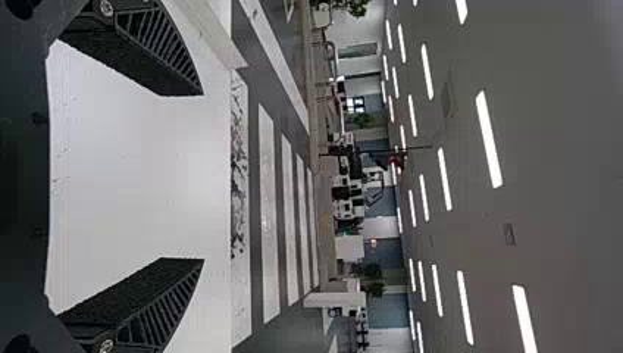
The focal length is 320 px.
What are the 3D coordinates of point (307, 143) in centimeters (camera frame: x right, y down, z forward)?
(-17.7, -64.6, 652.3)

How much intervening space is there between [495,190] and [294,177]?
2.76 metres

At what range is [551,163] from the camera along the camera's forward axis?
109.88 inches

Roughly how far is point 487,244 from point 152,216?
16.061 feet

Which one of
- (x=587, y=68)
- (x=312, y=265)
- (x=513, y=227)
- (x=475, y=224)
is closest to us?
(x=587, y=68)

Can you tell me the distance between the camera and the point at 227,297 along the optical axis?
1.994 feet

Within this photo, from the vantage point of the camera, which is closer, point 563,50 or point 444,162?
point 563,50

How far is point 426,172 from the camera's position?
796.3cm

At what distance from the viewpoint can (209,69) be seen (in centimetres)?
64.1

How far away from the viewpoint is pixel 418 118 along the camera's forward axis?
332.90 inches

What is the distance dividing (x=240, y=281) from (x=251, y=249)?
0.38 metres

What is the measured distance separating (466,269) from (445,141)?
2.36 meters

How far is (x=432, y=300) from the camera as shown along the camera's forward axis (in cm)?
869.2

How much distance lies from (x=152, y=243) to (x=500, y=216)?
14.350 ft

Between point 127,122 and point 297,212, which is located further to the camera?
point 297,212

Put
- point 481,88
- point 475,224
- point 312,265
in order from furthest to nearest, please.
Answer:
point 312,265, point 475,224, point 481,88

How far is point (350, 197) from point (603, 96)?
7424 mm

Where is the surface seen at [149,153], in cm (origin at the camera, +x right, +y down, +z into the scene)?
(-22.7, -2.9, 43.0)

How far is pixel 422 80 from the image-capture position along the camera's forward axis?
24.834 feet

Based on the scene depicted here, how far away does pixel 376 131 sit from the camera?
11.07m

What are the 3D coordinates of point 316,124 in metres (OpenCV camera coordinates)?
(0.003, -1.137, 7.152)

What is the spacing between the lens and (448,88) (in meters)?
5.59
